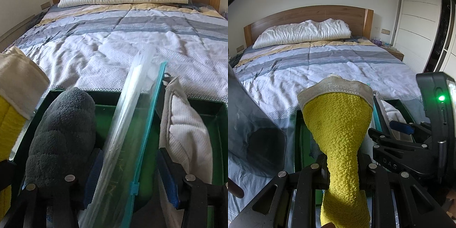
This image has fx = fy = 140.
The range from the camera to the spot at pixel column 162, row 53 is 0.294 m.
The depth of the spot at pixel column 44, row 138 is 0.140 m.
Of the spot at pixel column 84, row 201 and the spot at pixel column 82, row 146, the one sitting further away is the spot at pixel column 82, row 146.
Measured in 3D, the distance from the spot at pixel column 162, row 53 to the spot at pixel column 103, row 22 is 0.443 m.
